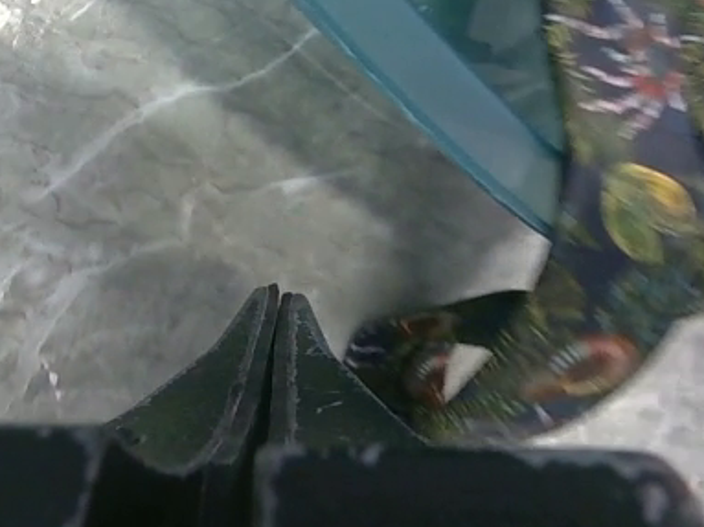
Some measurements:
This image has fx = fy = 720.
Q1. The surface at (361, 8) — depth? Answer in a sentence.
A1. The range from the camera to the surface at (361, 8) is 103 millimeters.

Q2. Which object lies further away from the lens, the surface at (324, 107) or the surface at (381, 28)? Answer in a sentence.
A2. When the surface at (324, 107) and the surface at (381, 28) are compared by camera distance, the farther is the surface at (324, 107).

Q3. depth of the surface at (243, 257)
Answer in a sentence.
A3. The surface at (243, 257) has a depth from the camera of 187 millimeters.

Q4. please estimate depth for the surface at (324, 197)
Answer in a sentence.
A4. From the lens, the surface at (324, 197) is about 194 millimeters away.

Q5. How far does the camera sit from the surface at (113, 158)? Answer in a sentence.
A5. The surface at (113, 158) has a depth from the camera of 165 millimeters.

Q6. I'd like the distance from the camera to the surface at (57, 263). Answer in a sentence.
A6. The surface at (57, 263) is at a depth of 165 millimeters.

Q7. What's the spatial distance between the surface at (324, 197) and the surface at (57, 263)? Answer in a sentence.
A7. The Euclidean distance from the surface at (324, 197) to the surface at (57, 263) measures 70 millimeters.

